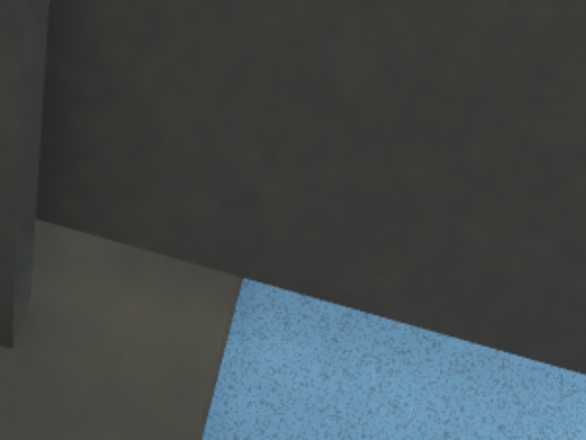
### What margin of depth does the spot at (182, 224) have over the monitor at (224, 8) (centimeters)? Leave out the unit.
10.8

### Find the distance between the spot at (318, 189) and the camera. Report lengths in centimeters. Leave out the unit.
44.5

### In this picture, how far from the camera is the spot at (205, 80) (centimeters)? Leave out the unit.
40.5

